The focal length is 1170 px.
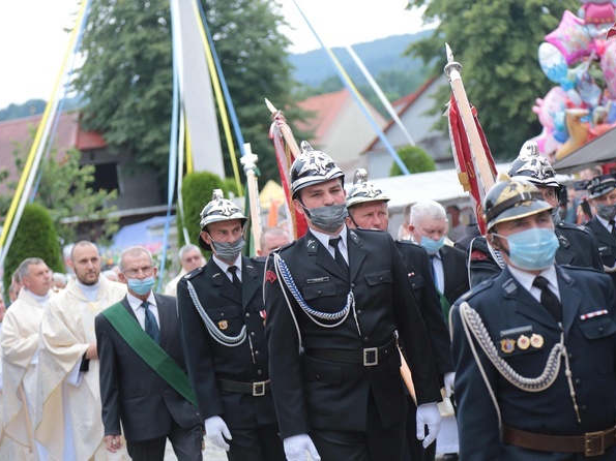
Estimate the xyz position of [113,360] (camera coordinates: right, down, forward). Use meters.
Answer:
(-1.39, 0.93, 8.35)

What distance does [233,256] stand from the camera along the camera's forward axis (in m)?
7.43

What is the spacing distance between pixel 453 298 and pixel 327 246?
9.47 ft

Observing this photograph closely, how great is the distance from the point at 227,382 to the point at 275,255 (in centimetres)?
133

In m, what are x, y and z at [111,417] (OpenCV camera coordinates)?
(-1.37, 1.30, 8.15)

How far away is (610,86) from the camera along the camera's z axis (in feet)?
64.4

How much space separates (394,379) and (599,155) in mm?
6954

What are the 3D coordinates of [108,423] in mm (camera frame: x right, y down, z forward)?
(-1389, 1343, 8144)

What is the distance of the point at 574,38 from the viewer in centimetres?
2035

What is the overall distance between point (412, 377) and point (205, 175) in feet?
47.5

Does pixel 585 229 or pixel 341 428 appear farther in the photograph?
pixel 585 229

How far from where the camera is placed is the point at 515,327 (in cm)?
442

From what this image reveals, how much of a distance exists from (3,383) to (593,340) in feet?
25.9

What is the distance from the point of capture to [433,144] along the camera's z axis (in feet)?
167

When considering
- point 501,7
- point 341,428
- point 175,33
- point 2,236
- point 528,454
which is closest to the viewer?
point 528,454

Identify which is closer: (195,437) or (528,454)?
(528,454)

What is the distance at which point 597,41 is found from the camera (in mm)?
19813

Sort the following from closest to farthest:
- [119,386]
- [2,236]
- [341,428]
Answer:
[341,428] < [119,386] < [2,236]

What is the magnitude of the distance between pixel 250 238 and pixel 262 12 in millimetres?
37228

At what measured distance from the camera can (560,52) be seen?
20.9 m

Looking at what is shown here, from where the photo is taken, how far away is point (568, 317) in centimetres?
441

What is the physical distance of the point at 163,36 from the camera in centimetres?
4483

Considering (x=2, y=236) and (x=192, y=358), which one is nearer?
(x=192, y=358)
